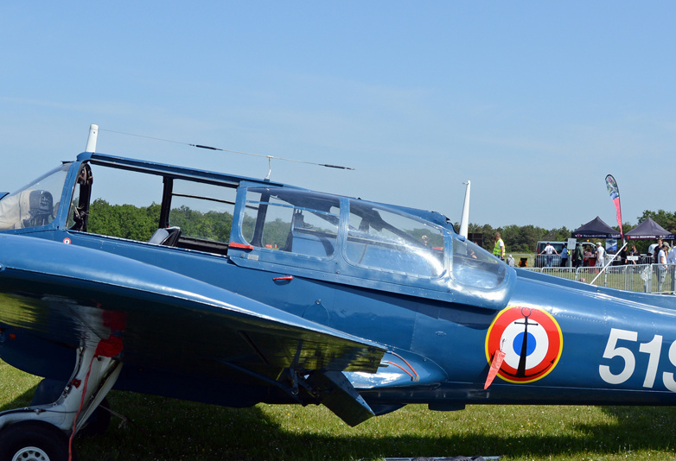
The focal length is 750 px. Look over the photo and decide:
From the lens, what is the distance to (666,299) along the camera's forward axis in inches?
259

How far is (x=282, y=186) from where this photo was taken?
5932mm

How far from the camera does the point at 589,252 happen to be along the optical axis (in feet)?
129

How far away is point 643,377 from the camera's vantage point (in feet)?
20.0

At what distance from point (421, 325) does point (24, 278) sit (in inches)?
127

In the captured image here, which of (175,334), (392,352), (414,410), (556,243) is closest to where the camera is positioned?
(175,334)

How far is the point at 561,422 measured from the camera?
308 inches

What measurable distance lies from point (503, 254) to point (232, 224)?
21.2 m

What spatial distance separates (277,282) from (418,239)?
1.20 meters

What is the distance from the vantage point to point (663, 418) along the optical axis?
8.07 meters

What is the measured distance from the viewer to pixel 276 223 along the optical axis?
5.71 metres

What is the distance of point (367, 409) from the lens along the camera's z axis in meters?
5.23

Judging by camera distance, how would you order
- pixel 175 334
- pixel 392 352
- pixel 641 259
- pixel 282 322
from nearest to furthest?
pixel 282 322 → pixel 175 334 → pixel 392 352 → pixel 641 259

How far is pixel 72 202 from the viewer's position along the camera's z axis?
579 centimetres

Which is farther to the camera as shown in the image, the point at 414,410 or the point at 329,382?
the point at 414,410

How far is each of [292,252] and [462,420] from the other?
11.0ft

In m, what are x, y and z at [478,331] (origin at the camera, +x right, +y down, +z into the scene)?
(1.11, 0.80, 5.84)

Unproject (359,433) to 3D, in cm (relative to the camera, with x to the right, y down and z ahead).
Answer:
(21, 202, 727)

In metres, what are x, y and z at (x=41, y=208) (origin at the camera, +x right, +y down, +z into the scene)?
(-2.30, -0.16, 5.90)

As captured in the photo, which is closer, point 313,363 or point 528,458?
point 313,363

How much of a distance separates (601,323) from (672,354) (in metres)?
0.70

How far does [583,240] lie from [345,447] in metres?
39.6

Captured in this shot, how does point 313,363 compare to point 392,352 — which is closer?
point 313,363
